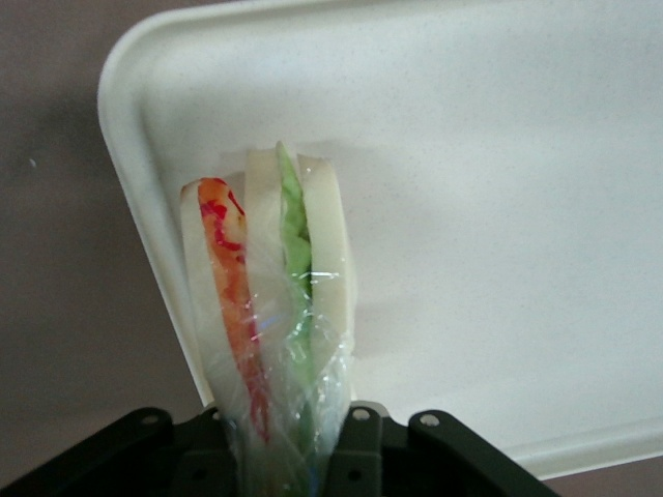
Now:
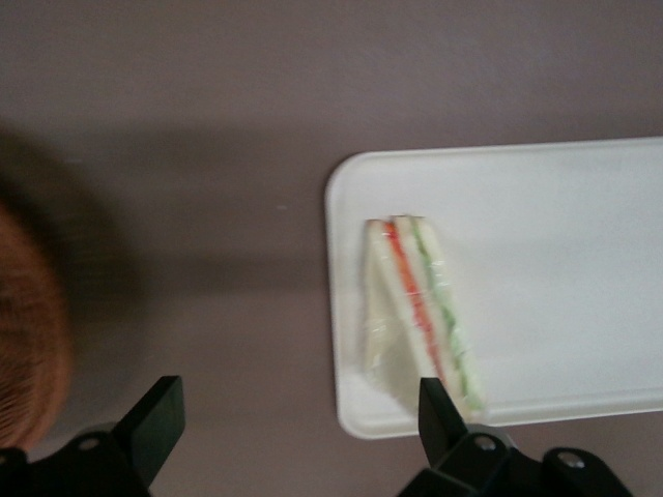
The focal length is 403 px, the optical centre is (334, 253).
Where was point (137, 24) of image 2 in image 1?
out of view
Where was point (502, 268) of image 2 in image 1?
[491, 238]
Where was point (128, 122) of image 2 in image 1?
out of view
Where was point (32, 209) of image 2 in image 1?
out of view
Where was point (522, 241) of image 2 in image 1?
[524, 184]
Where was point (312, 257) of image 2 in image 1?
[125, 252]
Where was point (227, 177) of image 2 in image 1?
out of view
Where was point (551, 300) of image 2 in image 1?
[581, 285]
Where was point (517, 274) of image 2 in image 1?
[518, 247]
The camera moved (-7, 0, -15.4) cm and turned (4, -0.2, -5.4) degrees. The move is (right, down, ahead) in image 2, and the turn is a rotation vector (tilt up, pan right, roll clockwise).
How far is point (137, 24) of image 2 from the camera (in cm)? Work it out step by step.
Match in image 1: out of view, so can't triangulate
Depth by eye ≈ 25.7 cm
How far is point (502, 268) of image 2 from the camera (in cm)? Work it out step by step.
Match in image 1: (491, 238)
Lens distortion: small
With the camera's turn undone = (491, 238) rotated by (-4, 0.2, 5.4) degrees = (492, 281)
Parallax in y = 281 - 268 = 13 px
Pixels from centre = 281 - 253 = 28 px
Depth = (focal length * move down - pixels from centre * move ahead) / parallax = (403 * 0 - 28 * (-15.4)) / 13 = (0 - (-431.2)) / 13 = 431.2 / 13 = 33.2 cm
